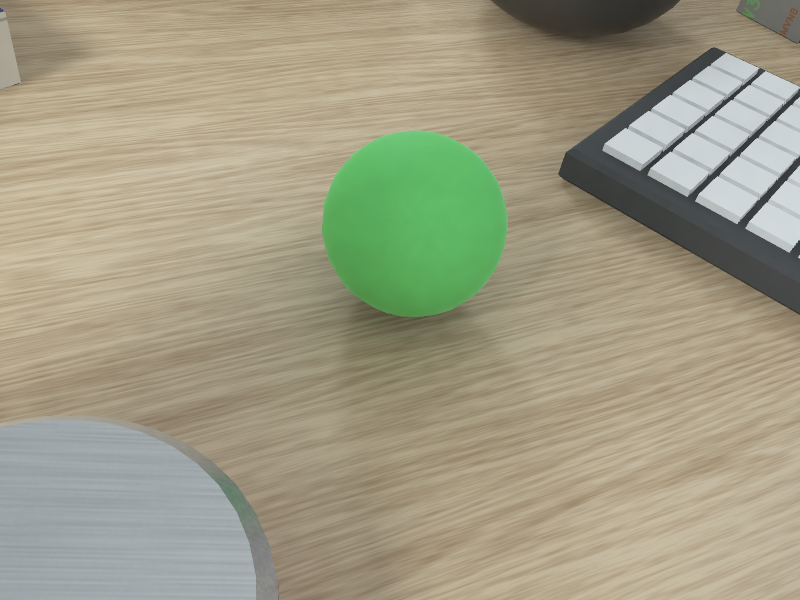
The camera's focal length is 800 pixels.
- the ball at x=414, y=223 observed depth (millimeters): 202
- closer to camera (the spot at x=379, y=212 vs the spot at x=747, y=251): spot at x=379, y=212
- farther target (the spot at x=722, y=240, the spot at x=166, y=520): spot at x=722, y=240
